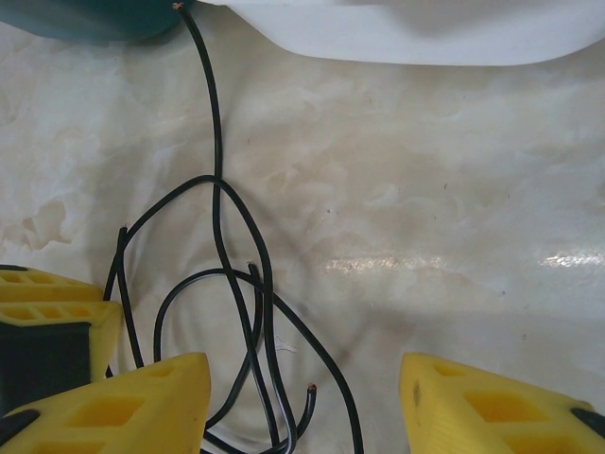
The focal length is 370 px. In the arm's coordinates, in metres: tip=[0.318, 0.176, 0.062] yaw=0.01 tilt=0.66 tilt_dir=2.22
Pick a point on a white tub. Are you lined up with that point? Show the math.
White tub: at (417, 32)
Going straight down, the gripper lands at: (362, 331)
Gap right in the image ≈ 0.028 m
Gap up in the image ≈ 0.088 m
Image right, in the arm's axes = (cos(yaw), sin(yaw)) = (cos(0.01), sin(0.01)) = (1.000, 0.010)
Image up, in the arm's axes = (-sin(yaw), cos(yaw)) = (-0.010, 1.000)
Move = gap right * image right + gap up * image up = 0.028 * (1.000, 0.010) + 0.088 * (-0.010, 1.000) = (0.027, 0.088) m
Goal = tip + move = (0.318, 0.176) + (0.027, 0.088) = (0.345, 0.264) m
Distance to move = sqrt(0.027^2 + 0.088^2) = 0.092 m
Lined up (within 0.02 m)? 0.092 >= 0.02, so no
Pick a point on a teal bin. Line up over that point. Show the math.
Teal bin: at (89, 21)
Going straight down, the gripper lands at: (362, 331)
Gap right in the image ≈ -0.107 m
Gap up in the image ≈ 0.130 m
Image right, in the arm's axes = (cos(yaw), sin(yaw)) = (cos(0.01), sin(0.01)) = (1.000, 0.010)
Image up, in the arm's axes = (-sin(yaw), cos(yaw)) = (-0.010, 1.000)
Move = gap right * image right + gap up * image up = -0.107 * (1.000, 0.010) + 0.130 * (-0.010, 1.000) = (-0.108, 0.129) m
Goal = tip + move = (0.318, 0.176) + (-0.108, 0.129) = (0.210, 0.305) m
Distance to move = sqrt((-0.108)^2 + 0.129^2) = 0.168 m
Lined up already (within 0.02 m)? 0.168 >= 0.02, so no
